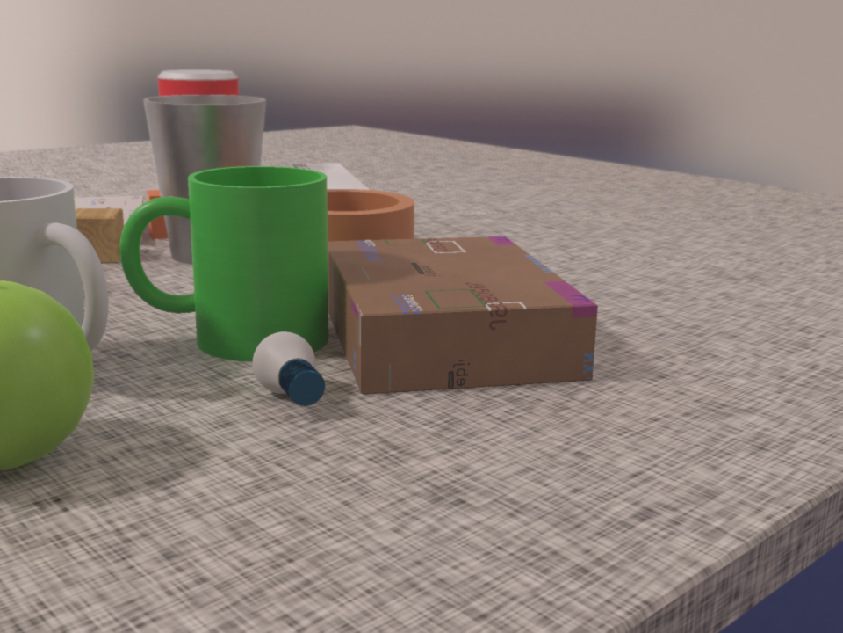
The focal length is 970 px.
Q1. Camera-to-spot at (177, 284) range? Use millimetres. Roughly is fine.
A1. 634

Q2. what is distance of the mug at pixel (245, 257) to the camera
Use millimetres. Roughly is fine.
A2. 480

Q3. How far from the camera would you say the bulb at pixel (289, 367) is? Use millimetres. Roughly is fine.
A3. 428

Q4. how far is the box at pixel (456, 315) from the mug at pixel (245, 257) in real life
Use millimetres. Roughly is fine.
A4. 110

